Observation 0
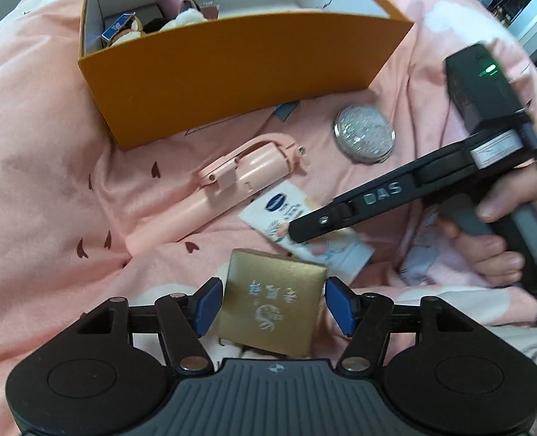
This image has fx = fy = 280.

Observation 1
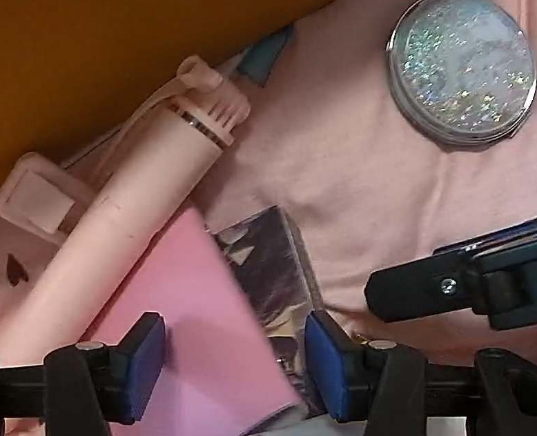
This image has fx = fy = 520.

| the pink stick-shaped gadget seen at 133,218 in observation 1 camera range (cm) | 17 |
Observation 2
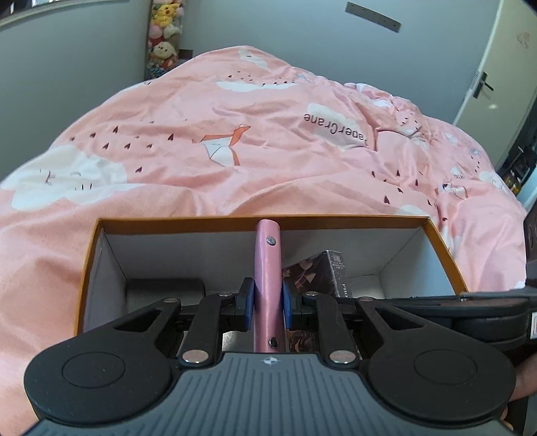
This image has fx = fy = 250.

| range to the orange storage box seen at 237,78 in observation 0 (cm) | 19 |
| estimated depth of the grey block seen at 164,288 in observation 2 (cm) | 20 |
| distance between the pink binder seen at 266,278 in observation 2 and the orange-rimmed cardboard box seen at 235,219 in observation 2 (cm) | 5 |
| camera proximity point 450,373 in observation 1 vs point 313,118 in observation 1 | point 450,373 in observation 1 |
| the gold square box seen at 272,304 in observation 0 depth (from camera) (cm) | 15 |
